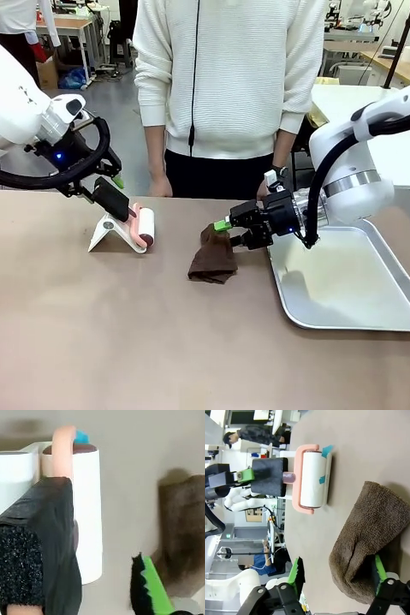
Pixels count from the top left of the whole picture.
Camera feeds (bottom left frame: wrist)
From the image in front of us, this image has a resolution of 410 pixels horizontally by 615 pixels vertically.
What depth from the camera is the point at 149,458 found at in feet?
1.188

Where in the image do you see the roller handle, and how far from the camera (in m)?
(37, 577), 0.105 m

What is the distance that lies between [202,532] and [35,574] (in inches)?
11.58

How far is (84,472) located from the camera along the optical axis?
0.237m

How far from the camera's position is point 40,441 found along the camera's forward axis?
27.7 cm

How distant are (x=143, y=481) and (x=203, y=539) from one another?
9.1cm

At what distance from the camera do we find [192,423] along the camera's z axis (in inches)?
15.71

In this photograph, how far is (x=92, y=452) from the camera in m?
0.242

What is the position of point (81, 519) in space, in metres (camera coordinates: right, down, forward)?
(-0.014, 0.005, 0.240)

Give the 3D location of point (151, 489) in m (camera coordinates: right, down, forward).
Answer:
(0.052, -0.024, 0.373)

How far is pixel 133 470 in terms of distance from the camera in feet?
1.151

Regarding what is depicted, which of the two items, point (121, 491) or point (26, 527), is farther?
point (121, 491)

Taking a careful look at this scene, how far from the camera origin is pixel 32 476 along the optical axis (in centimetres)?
17.7

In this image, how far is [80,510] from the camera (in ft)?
0.784

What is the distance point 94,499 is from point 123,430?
114mm

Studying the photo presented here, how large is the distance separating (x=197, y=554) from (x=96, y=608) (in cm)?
12.1
